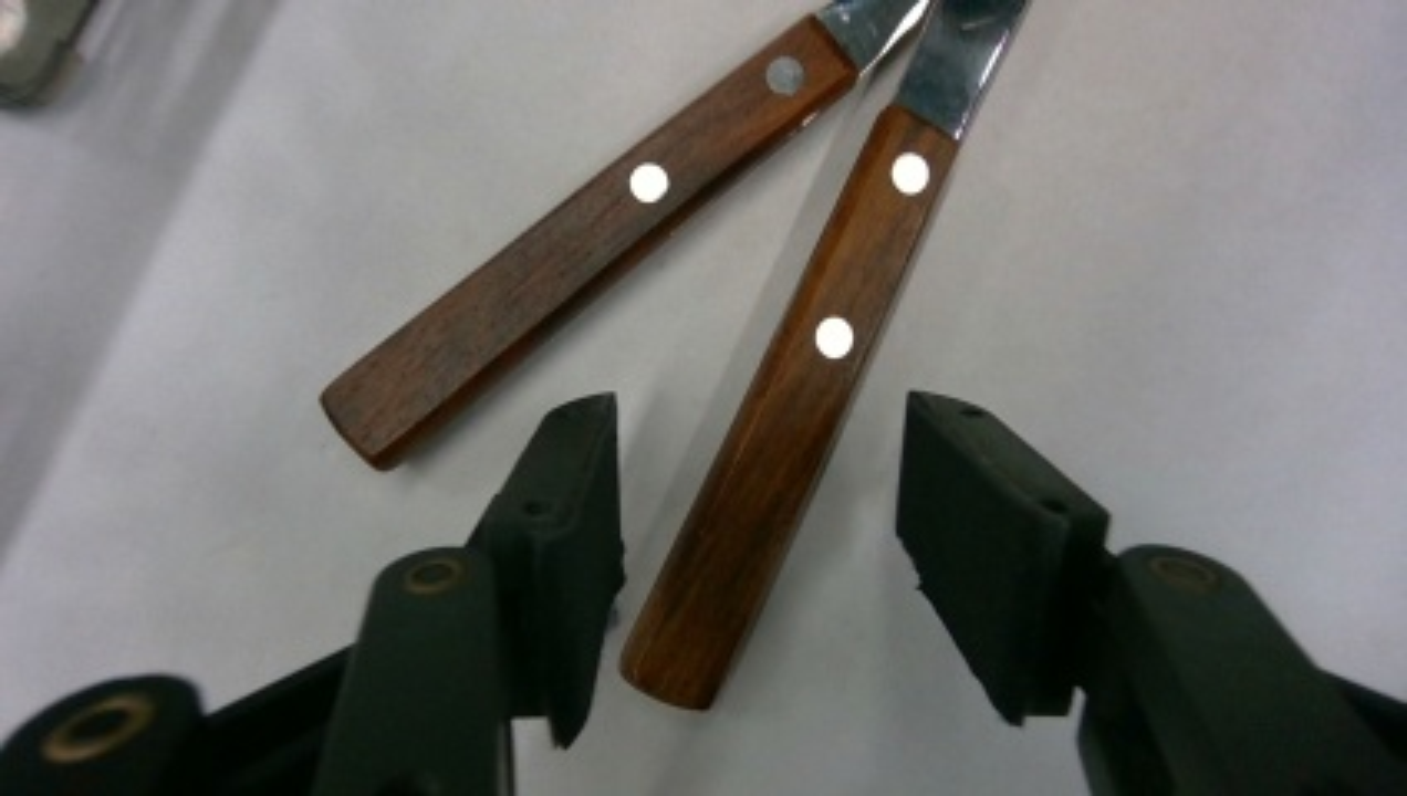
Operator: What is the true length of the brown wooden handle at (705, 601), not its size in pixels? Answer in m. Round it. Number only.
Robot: 0.10
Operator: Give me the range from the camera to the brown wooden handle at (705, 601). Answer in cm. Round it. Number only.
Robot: 11
